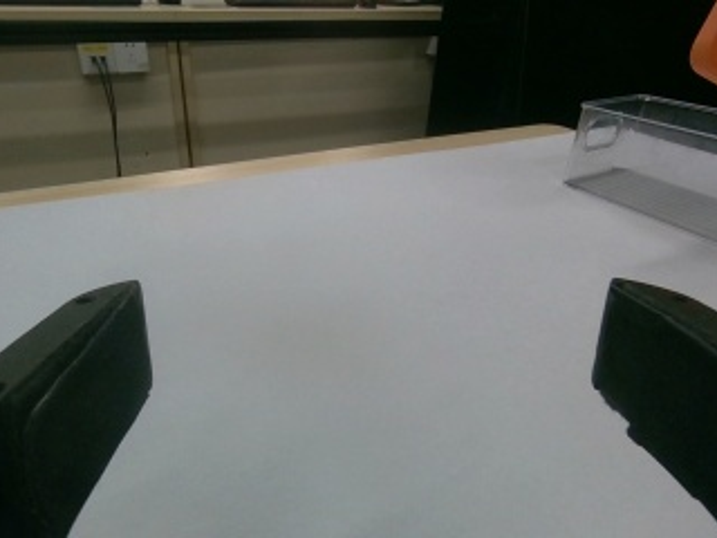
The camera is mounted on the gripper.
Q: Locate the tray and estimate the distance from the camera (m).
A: x=700, y=169, 0.379m
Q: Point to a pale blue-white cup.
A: I can't answer that: there isn't a pale blue-white cup in the photo.
